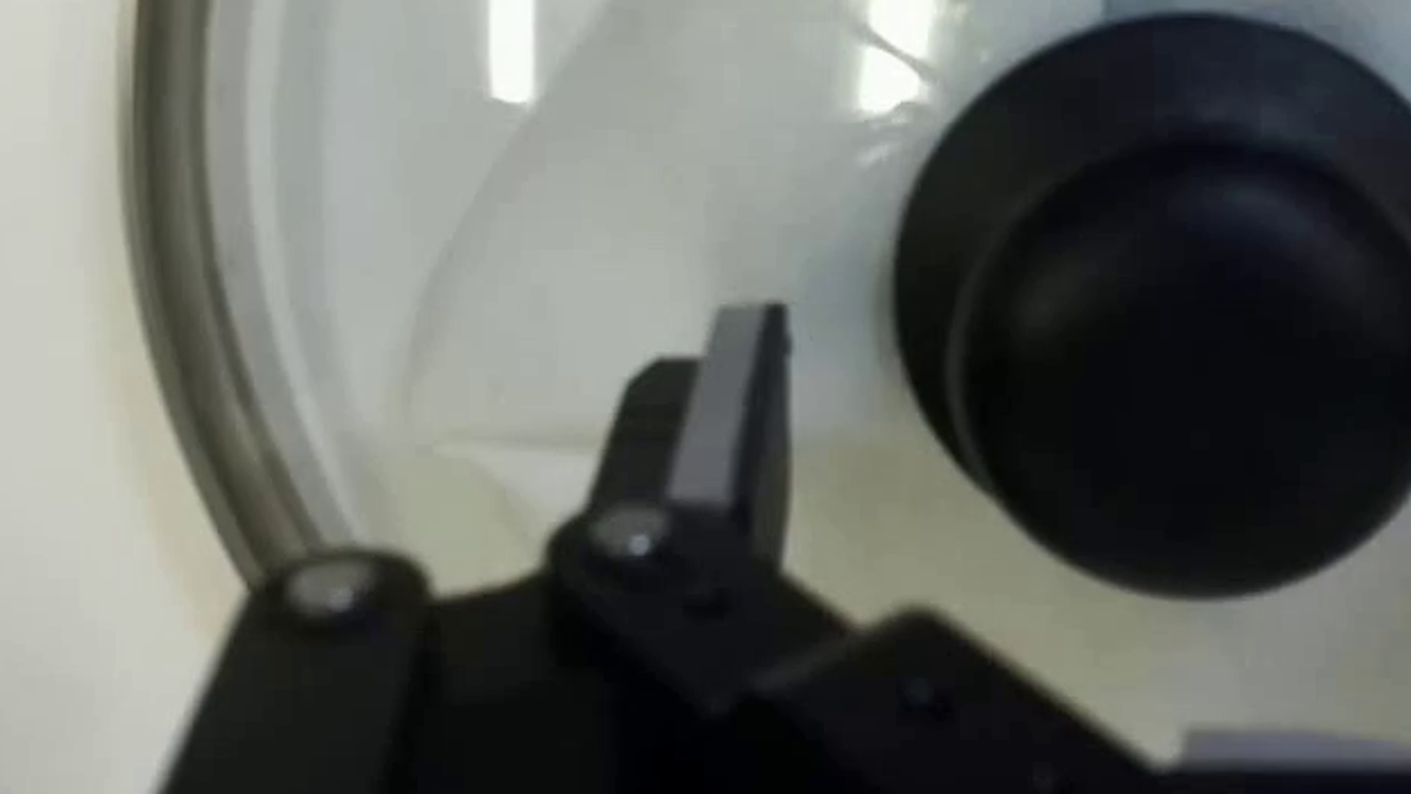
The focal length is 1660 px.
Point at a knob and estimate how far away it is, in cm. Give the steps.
Location: (1201, 339)
Opposite edges: (982, 91), (1406, 498)
Apparent size = √((1406 - 982)² + (498 - 91)²) = 588 px
Actual size ≈ 6.7 cm
Distance from the camera = focal length · actual size / apparent size = 1660 · 6.7 / 588 = 18.9 cm
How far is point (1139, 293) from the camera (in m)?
0.177
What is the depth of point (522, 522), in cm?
22.6
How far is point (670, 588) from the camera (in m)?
0.111
